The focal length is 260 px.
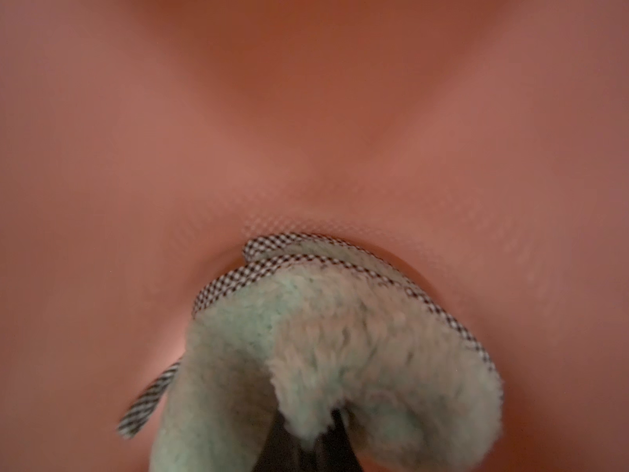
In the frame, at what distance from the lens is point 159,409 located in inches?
3.05

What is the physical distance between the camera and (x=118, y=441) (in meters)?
0.079

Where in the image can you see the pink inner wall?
(309, 123)

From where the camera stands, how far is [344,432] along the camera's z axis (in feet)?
0.206

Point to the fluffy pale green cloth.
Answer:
(330, 346)

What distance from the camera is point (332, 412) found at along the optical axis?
0.209 feet

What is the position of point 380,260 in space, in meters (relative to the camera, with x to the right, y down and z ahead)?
(0.018, 0.006, 0.071)

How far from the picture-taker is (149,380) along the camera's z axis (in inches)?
3.07

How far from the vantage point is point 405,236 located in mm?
71

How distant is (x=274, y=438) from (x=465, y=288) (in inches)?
2.29

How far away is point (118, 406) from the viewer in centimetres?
7.8

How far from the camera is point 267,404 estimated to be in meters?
0.076

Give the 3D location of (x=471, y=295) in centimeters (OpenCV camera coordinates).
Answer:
(4.2, 1.5, 7.1)
